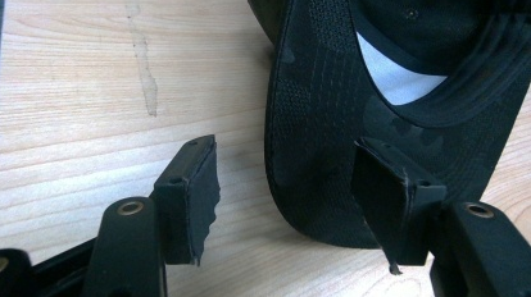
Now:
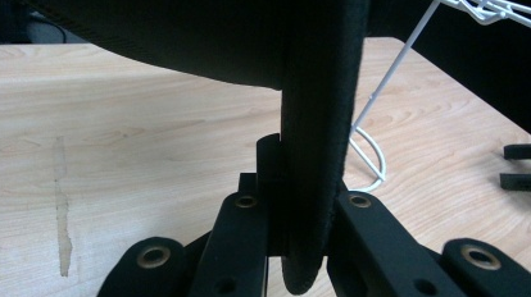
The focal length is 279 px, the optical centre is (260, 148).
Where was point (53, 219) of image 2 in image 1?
[131, 56]
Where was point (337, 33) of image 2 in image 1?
on the gripper
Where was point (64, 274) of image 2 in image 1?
[153, 113]
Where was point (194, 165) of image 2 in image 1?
hidden
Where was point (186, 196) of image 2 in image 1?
hidden
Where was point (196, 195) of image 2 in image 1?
hidden
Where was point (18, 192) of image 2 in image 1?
[88, 23]
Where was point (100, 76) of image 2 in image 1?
out of view
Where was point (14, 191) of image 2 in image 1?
[83, 21]
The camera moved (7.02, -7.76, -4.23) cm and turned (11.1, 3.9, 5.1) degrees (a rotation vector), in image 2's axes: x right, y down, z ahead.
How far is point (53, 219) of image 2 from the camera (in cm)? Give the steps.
In image 1: (131, 56)
Lens distortion: small
Without the rotation = (131, 56) rotated by (-11.1, -3.9, -5.1) degrees = (108, 123)
Parallax in y = 123 − 219 = -96 px
Pixels from centre = 123 − 148 = -25 px
Depth = (focal length × move down − pixels from centre × move ahead) ÷ parallax = (279 × (-7.76) − (-25) × (-4.23)) ÷ (-96) = (-2165.04 − 105.75) ÷ (-96) = -2270.79 ÷ (-96) = 23.7 cm
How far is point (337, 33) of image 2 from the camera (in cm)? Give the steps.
In image 1: it moves with the camera, so can't triangulate
Depth by eye ≈ 4.4 cm
